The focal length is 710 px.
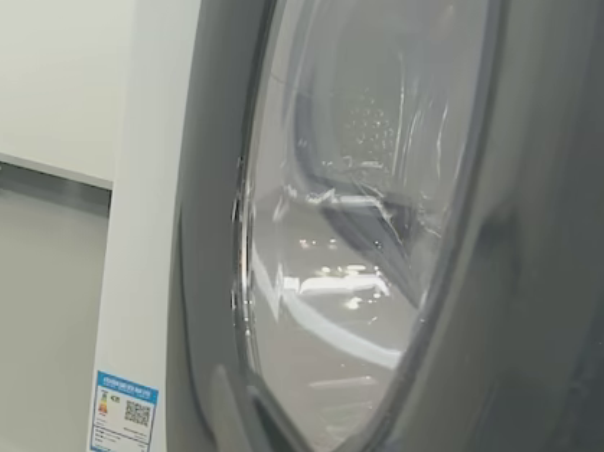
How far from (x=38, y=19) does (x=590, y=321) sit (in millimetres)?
1198

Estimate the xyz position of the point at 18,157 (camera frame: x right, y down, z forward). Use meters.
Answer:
(-0.511, -0.133, 1.247)

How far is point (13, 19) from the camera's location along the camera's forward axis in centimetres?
115.7

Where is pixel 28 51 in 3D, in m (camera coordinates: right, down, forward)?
(-0.456, -0.305, 1.172)

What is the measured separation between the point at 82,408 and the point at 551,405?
75.8 centimetres

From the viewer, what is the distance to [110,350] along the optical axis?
63.7 cm

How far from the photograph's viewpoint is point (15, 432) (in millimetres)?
718

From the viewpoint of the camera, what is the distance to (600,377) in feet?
0.359

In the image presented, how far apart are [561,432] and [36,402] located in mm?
766

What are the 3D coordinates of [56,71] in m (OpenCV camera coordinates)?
(-0.407, -0.268, 1.178)

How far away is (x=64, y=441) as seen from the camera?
2.386 feet

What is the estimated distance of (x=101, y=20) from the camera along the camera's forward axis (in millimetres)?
1140

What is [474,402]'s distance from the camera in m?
0.119

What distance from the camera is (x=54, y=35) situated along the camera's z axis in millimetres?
1157

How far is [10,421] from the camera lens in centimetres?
73.0

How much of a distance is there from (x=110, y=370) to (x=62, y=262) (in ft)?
1.711
